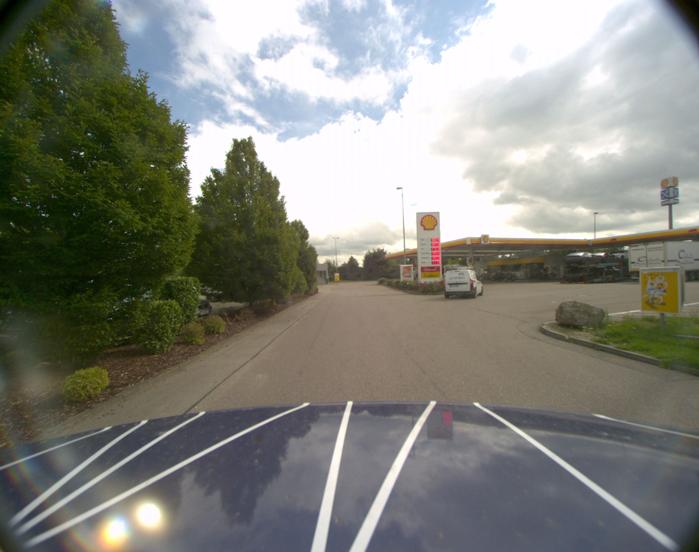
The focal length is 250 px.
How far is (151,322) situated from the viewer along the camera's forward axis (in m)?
4.29

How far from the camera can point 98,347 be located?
3427mm

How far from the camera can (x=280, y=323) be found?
905 centimetres

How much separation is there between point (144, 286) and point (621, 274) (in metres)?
44.3

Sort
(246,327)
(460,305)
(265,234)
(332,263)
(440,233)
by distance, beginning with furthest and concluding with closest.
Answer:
1. (332,263)
2. (440,233)
3. (460,305)
4. (265,234)
5. (246,327)

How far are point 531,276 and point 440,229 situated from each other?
108 ft

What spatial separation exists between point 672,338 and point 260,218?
11.0 meters

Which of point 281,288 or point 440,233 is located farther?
point 440,233

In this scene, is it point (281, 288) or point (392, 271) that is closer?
point (281, 288)

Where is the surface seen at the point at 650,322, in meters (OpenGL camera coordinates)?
(7.80, -1.20, -6.31)

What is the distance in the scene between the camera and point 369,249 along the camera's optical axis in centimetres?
7540

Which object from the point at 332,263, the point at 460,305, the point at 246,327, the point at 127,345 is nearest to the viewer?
the point at 127,345

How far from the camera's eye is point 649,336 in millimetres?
5135

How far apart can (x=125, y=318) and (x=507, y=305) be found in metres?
13.9

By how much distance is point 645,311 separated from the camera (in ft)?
18.2

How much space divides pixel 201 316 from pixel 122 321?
4.34m

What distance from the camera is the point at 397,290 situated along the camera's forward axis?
27.5 meters

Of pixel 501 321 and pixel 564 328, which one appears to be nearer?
pixel 564 328

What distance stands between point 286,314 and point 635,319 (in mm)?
11278

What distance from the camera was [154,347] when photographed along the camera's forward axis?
4612mm

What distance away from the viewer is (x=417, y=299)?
16.5 meters

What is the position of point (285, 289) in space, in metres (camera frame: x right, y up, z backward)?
(-2.40, -0.52, -9.32)

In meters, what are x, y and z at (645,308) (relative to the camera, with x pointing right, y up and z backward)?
(6.73, -0.73, -5.55)
